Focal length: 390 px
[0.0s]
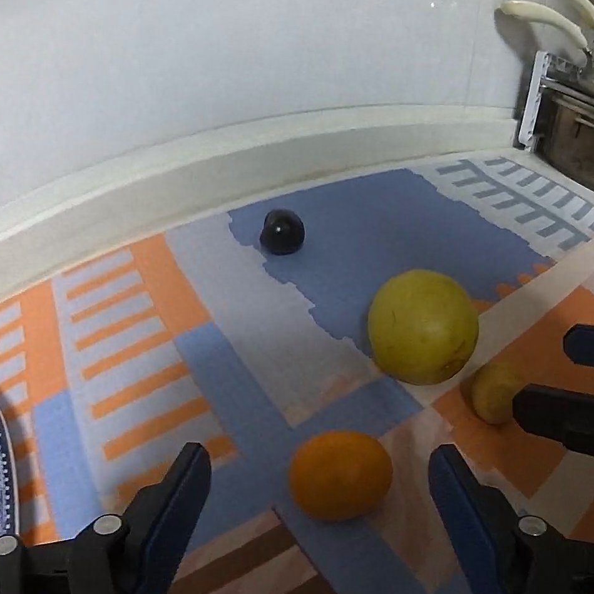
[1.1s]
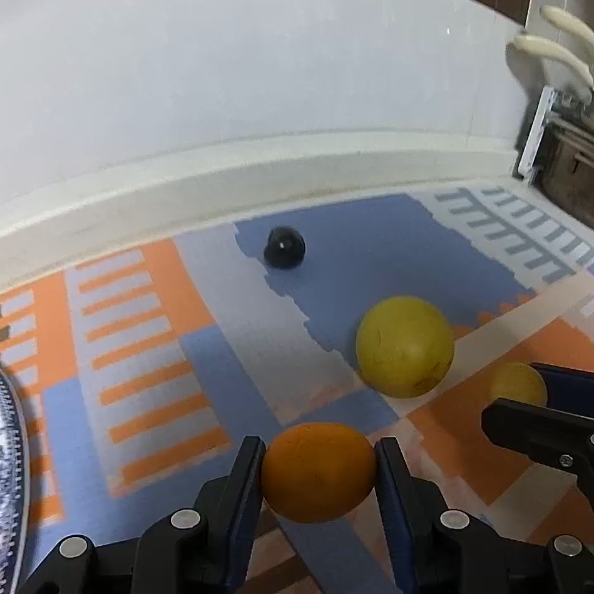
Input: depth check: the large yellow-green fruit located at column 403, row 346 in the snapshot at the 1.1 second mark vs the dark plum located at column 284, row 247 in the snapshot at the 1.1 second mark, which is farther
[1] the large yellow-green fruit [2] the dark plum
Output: [2] the dark plum
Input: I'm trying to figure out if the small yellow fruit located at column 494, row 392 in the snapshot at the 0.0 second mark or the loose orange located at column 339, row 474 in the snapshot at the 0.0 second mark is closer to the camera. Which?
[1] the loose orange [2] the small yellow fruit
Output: [1] the loose orange
